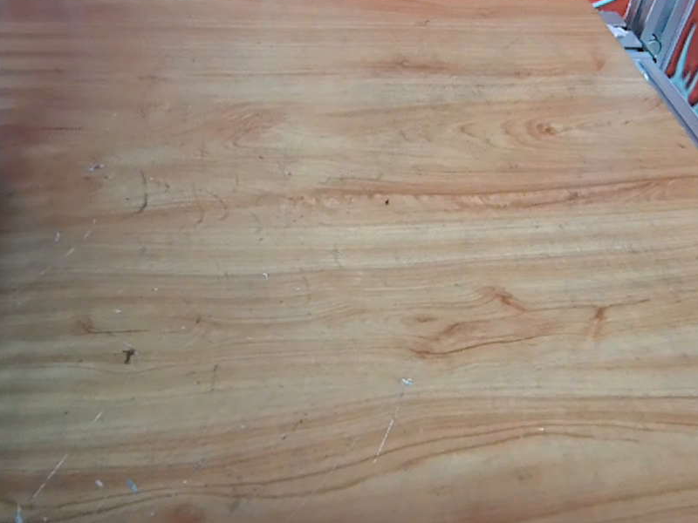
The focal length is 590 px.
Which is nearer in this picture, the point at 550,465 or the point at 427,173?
the point at 550,465

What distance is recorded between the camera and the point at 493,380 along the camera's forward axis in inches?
8.29

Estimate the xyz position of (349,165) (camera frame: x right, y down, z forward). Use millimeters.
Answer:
(2, -43, 293)

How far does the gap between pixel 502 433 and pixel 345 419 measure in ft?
0.18

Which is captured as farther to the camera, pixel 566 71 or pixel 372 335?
pixel 566 71

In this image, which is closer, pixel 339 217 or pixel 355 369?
pixel 355 369

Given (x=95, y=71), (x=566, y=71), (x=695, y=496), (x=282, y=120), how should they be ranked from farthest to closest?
(x=566, y=71), (x=95, y=71), (x=282, y=120), (x=695, y=496)

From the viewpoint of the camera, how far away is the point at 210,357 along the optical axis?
21.5 cm

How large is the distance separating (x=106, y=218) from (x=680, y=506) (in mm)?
243

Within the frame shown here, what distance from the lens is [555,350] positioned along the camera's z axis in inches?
8.67

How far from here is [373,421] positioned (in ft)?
0.65

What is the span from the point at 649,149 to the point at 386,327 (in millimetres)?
192

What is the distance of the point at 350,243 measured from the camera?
256 mm

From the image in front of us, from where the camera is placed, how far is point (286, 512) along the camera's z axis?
17.8 centimetres

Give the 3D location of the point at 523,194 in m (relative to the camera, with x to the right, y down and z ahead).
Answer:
(0.087, -0.030, 0.284)

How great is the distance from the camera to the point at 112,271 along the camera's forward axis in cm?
24.0

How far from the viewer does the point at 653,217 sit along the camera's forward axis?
0.902 ft

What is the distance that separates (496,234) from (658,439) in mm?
108

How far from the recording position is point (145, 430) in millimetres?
194

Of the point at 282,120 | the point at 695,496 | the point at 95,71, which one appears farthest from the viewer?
the point at 95,71

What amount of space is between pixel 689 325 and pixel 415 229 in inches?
4.84

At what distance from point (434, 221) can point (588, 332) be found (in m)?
0.08

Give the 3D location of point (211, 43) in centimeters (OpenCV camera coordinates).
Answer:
(-7.7, -11.8, 36.4)
